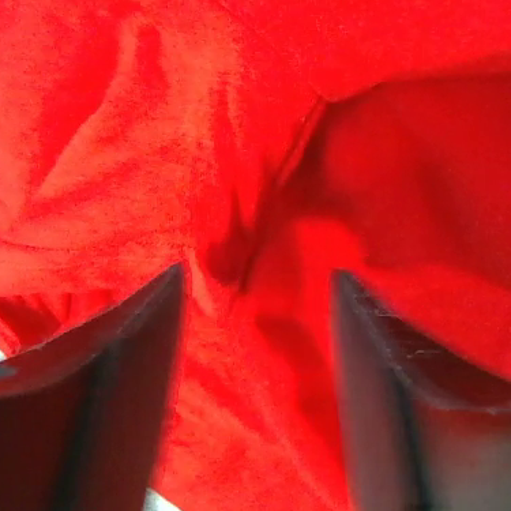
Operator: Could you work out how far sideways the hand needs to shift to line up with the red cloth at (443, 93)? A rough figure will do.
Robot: 5 centimetres right
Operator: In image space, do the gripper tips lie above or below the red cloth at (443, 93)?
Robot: below
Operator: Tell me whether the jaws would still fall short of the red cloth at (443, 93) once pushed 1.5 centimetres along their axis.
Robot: yes
